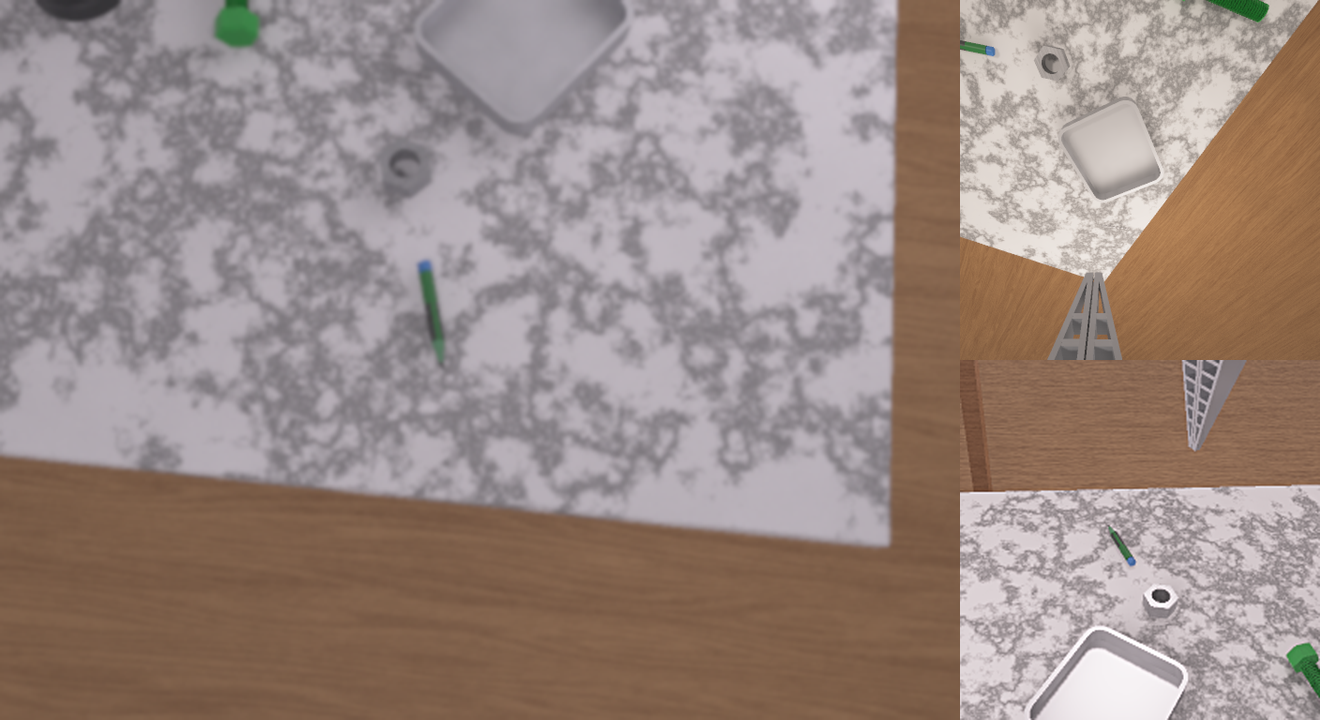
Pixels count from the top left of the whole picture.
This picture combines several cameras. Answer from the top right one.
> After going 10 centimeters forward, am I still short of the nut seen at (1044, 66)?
yes
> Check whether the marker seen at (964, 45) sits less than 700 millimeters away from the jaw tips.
yes
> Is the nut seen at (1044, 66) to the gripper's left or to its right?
For the nut seen at (1044, 66), it's left.
